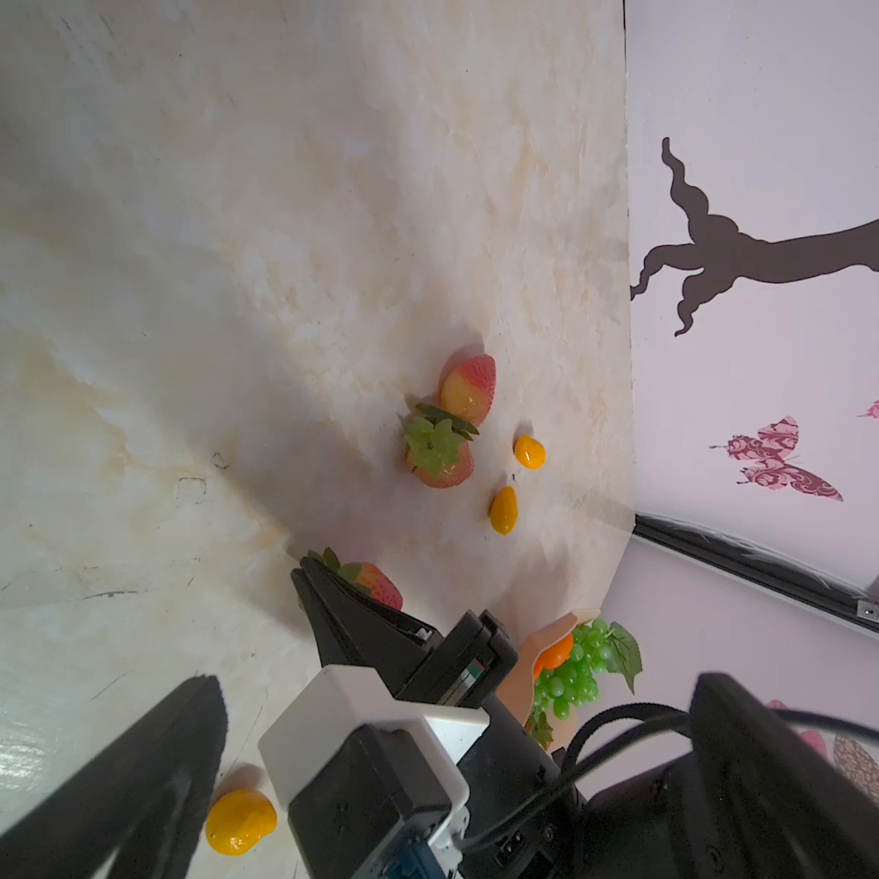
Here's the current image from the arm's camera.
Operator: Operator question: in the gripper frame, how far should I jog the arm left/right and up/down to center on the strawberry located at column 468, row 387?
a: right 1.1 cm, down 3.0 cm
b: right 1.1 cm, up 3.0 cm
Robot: a
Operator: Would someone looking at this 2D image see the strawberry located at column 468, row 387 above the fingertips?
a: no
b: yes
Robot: b
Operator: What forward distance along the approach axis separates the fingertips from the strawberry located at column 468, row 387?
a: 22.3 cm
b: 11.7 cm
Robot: a
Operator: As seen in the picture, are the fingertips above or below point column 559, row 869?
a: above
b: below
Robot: a
